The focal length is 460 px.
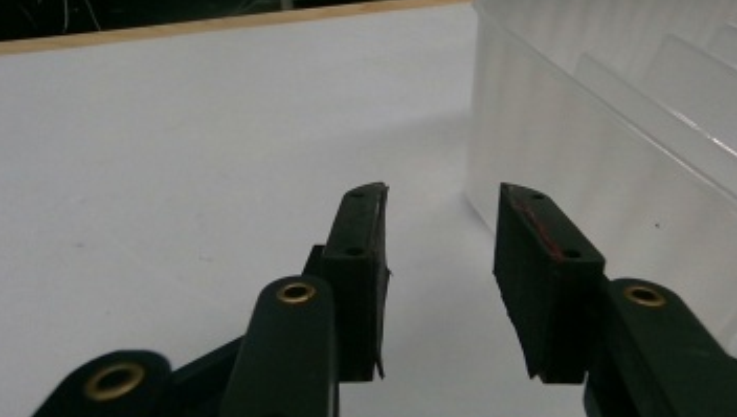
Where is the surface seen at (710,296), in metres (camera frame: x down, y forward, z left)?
(0.020, 0.099, -0.079)

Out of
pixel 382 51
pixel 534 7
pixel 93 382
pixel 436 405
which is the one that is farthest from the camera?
pixel 382 51

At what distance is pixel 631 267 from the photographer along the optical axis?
12.1 cm

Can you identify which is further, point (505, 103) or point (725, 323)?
point (505, 103)

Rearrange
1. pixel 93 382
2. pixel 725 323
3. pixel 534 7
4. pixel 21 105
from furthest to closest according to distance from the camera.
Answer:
pixel 21 105
pixel 534 7
pixel 725 323
pixel 93 382

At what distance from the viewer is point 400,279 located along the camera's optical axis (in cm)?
18.4

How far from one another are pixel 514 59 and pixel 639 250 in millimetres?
68

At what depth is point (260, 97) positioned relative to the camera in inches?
10.70

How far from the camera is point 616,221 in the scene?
12.0 cm

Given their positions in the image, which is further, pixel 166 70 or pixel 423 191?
pixel 166 70

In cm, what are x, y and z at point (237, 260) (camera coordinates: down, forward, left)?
(2.1, 19.0, 5.3)

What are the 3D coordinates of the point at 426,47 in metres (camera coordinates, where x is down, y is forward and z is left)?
(-0.116, 0.321, -0.042)

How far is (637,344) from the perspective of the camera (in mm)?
56

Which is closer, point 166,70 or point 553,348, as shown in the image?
point 553,348

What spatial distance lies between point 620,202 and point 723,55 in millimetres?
164

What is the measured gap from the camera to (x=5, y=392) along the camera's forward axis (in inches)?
6.06

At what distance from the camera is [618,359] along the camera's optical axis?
0.201 ft

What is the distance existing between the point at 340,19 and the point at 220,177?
187 mm

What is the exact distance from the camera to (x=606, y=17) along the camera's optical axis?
0.19 meters

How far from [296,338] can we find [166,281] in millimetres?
139

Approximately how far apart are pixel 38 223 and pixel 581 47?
0.809 ft

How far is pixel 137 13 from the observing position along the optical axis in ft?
5.08

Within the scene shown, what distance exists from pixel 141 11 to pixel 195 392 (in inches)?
70.05
